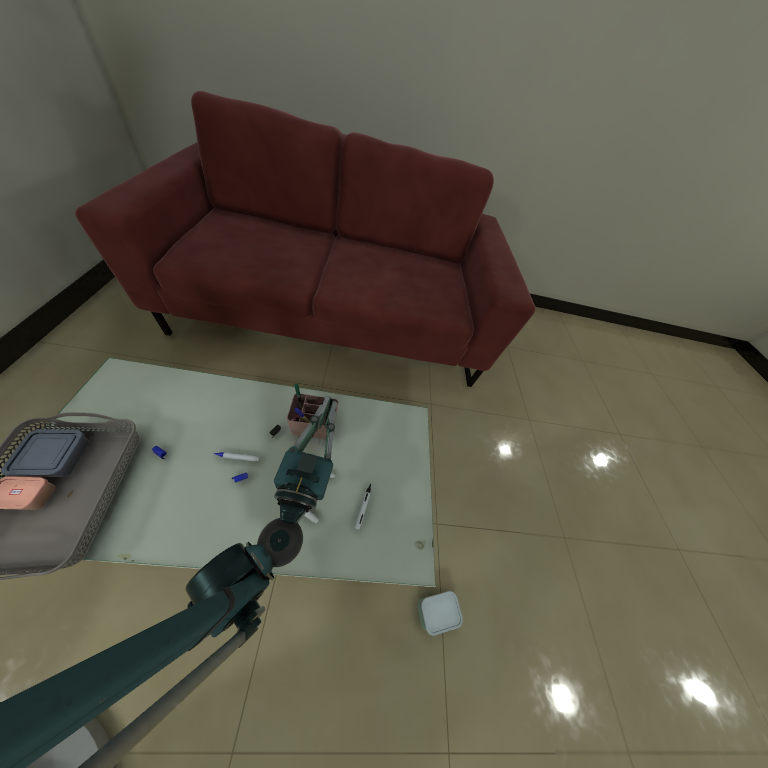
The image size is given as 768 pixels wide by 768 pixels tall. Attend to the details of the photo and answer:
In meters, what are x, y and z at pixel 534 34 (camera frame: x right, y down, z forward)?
(0.687, -1.596, 1.232)

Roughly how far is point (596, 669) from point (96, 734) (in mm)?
1538

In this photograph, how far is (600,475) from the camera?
1.472 metres

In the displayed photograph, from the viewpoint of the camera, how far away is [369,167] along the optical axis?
51.69 inches

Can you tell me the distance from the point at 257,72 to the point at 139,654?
2.196 metres

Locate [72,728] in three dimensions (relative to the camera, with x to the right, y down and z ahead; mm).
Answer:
(-249, 275, 216)

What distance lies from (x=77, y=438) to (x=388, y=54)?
2.002 meters

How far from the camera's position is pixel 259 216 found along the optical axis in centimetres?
148.6

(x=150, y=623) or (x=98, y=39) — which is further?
(x=98, y=39)

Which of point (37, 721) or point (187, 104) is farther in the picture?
point (187, 104)

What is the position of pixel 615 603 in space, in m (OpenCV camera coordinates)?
(0.960, 0.910, 1.118)

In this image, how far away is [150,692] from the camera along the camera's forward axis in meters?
0.759

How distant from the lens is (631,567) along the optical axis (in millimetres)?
1216

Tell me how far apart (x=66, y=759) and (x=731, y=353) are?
464.4cm

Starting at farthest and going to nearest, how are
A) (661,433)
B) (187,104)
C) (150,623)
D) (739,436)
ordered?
(739,436) → (661,433) → (187,104) → (150,623)

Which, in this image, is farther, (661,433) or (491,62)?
(661,433)

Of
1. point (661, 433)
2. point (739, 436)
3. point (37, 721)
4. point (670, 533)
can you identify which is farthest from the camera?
point (739, 436)

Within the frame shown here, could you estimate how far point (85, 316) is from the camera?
1.434 meters

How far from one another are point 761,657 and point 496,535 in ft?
3.771

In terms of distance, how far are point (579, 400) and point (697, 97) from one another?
64.19 inches

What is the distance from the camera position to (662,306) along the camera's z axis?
230.6cm

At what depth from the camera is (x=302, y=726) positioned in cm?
77.6

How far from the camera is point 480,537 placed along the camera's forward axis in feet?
3.831
